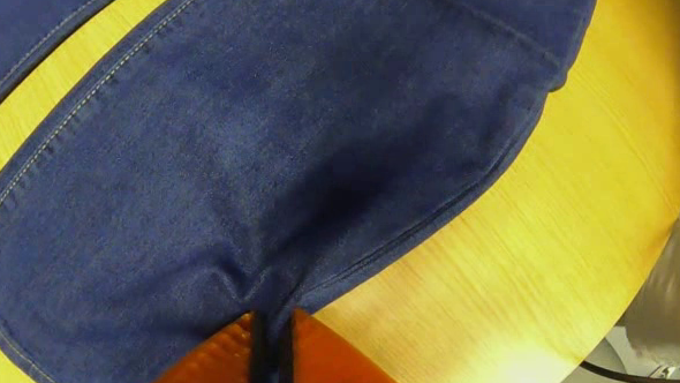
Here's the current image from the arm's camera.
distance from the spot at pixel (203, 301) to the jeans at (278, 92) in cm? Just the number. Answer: 10.0
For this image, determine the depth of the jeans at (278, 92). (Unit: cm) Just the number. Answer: 14.5
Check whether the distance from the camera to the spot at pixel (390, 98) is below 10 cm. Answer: no
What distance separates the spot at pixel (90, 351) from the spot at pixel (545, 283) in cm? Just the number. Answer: 20.5
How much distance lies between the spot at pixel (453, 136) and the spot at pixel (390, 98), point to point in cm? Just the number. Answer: 3.2
